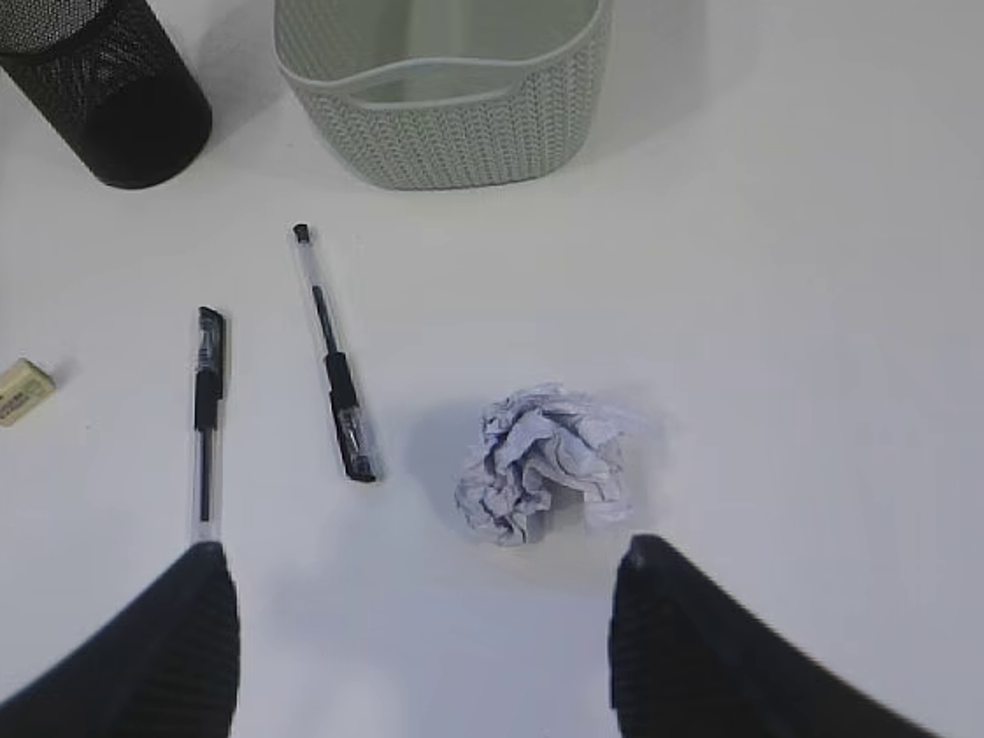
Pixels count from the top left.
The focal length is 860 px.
the paper at pixel (549, 460) distance (gripper tips)	216 mm.
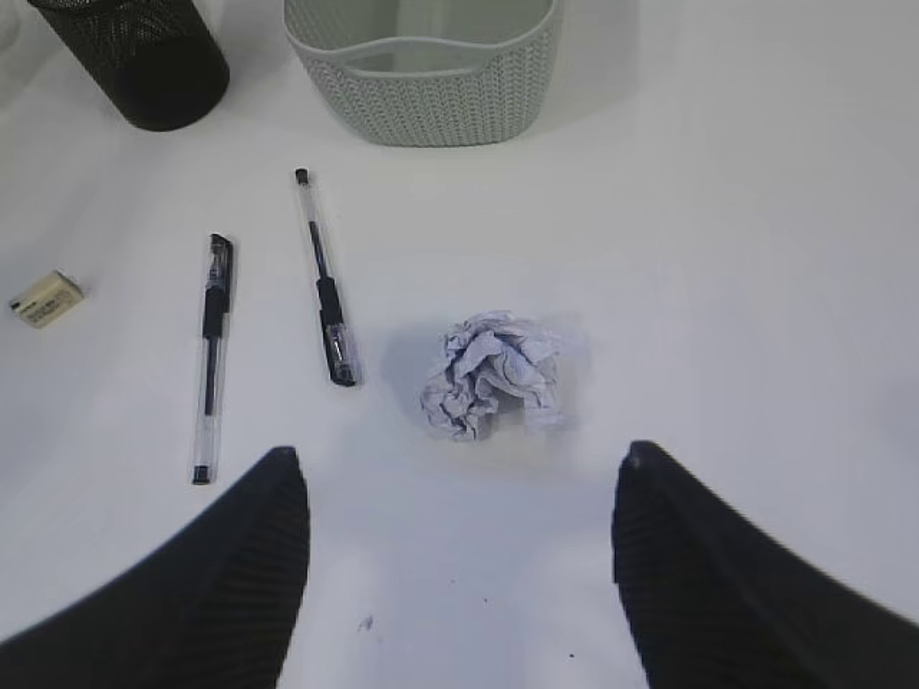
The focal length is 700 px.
the basket at pixel (422, 85) distance (gripper tips)	291 mm.
